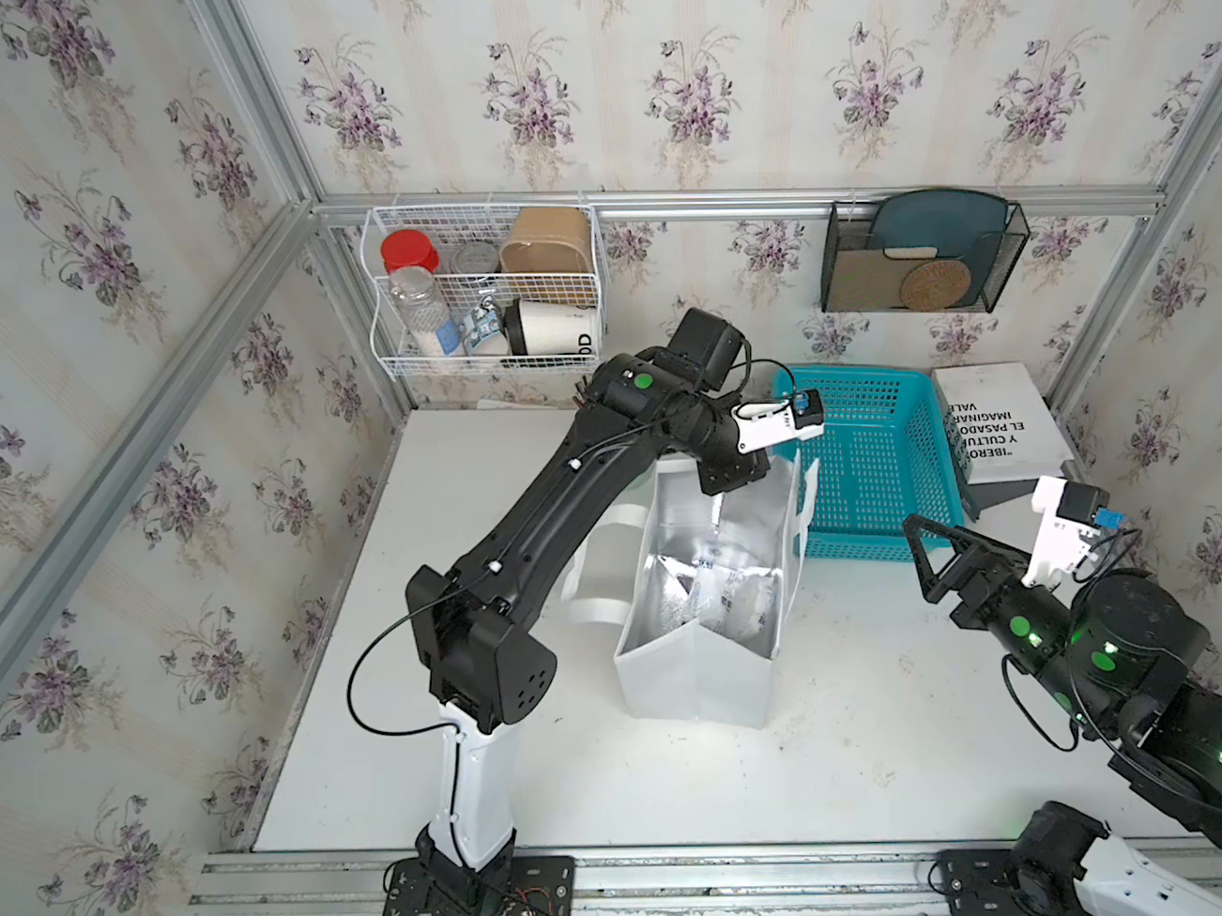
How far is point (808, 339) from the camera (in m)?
1.181
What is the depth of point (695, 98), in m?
0.892
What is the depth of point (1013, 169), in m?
0.962
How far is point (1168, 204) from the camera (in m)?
0.957
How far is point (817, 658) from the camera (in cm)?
92.1
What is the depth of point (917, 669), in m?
0.913
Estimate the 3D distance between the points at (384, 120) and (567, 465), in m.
0.659
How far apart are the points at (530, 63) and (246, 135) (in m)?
0.362
